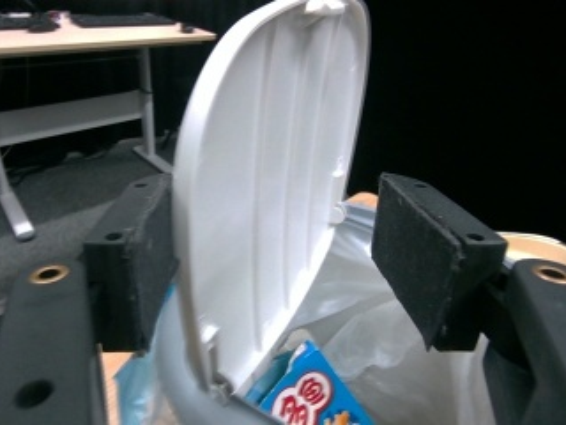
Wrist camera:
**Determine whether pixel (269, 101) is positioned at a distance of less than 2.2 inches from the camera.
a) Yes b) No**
b)

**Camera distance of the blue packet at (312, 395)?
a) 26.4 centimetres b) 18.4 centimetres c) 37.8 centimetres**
a)

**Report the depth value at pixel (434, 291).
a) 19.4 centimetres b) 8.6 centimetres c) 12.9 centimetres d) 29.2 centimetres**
b)

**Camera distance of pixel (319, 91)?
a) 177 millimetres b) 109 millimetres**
a)

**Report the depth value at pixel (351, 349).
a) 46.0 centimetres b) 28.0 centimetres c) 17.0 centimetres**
b)

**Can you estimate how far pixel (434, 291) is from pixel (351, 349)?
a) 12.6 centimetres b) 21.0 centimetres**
b)

